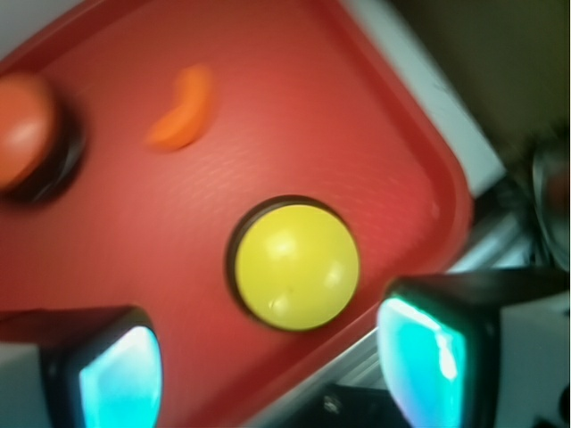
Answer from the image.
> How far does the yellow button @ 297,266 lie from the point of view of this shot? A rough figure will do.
About 0.16m.
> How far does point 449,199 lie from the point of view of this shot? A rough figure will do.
About 0.20m.
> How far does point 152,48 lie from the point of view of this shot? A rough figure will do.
About 0.21m.
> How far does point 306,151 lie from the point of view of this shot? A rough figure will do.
About 0.21m.
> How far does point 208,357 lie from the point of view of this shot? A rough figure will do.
About 0.19m.
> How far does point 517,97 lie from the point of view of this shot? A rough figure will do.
About 0.19m.
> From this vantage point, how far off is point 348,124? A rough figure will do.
About 0.21m.
